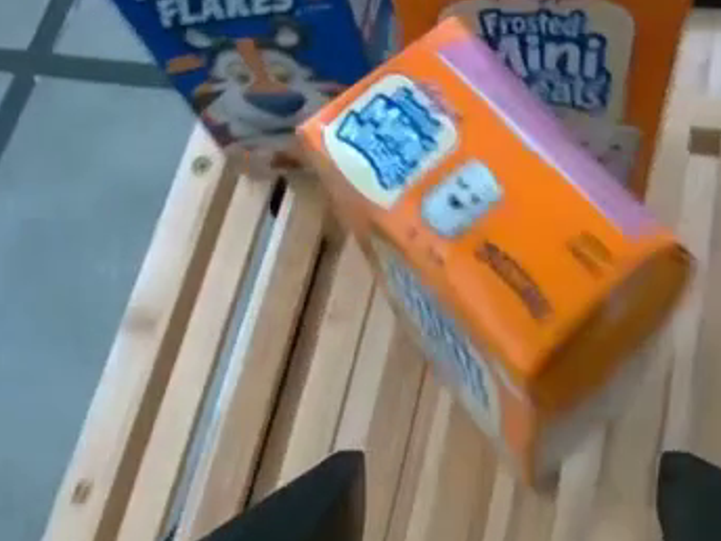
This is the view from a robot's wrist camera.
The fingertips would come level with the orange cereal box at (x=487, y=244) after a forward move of 21 mm.
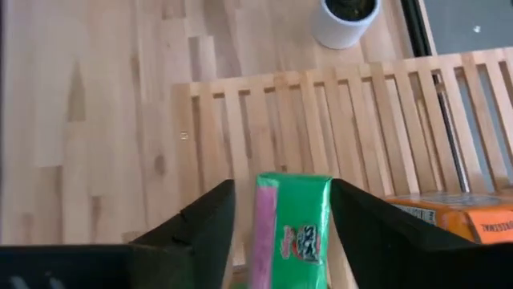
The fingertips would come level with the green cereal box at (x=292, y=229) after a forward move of 16 mm.
